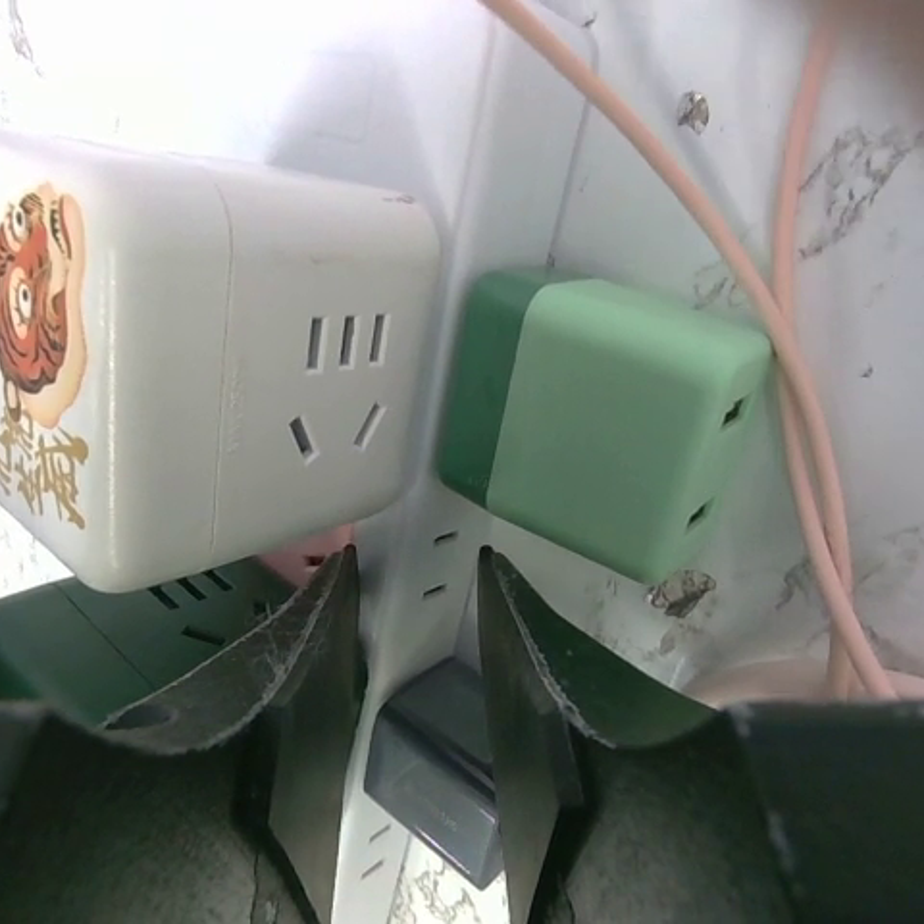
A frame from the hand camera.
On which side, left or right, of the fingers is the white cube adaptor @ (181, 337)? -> Left
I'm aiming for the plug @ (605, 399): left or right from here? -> Right
